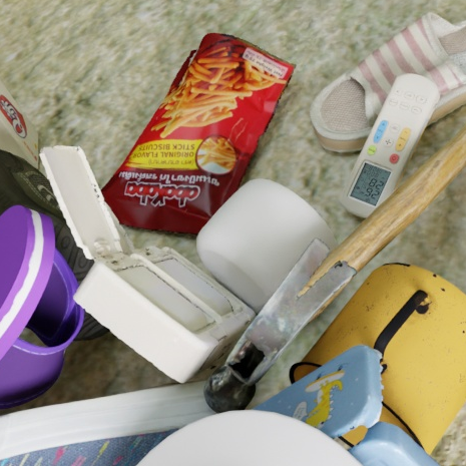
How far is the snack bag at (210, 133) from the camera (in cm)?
86.1
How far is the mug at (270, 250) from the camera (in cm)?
69.8
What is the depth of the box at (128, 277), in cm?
64.3
